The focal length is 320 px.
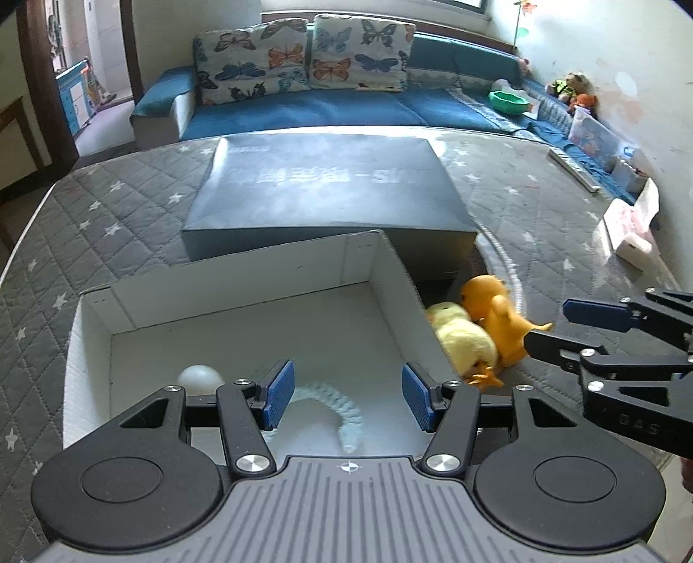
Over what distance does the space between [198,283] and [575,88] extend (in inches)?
100.38

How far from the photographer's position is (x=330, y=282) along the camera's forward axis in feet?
1.000

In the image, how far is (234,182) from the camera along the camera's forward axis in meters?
0.299

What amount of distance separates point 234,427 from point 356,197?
0.262 meters

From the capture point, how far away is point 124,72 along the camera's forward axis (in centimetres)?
242.4

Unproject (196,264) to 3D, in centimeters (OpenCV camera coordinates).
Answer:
(-11.9, -2.1, 23.5)

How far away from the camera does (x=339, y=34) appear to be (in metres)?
1.383

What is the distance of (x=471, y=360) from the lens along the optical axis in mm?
229

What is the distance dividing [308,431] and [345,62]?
188.4 centimetres

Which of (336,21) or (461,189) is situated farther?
(336,21)

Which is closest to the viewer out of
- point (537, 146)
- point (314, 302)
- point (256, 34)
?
point (314, 302)

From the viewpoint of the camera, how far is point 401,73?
5.278 feet

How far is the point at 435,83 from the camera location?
178.1 cm

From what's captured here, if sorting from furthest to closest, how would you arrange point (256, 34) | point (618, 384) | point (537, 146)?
point (256, 34), point (537, 146), point (618, 384)

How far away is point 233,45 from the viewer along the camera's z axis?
49.04 inches

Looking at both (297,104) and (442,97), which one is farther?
(442,97)

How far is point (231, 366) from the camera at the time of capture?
0.835 ft

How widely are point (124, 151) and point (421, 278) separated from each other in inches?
93.17

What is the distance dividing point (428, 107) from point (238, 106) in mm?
999

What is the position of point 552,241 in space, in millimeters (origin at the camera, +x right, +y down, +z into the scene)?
(298, -72, 400)

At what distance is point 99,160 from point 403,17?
8.164 feet

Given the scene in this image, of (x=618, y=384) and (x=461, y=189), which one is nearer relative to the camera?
(x=618, y=384)

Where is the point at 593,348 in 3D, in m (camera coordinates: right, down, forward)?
(0.121, 0.028, 0.125)
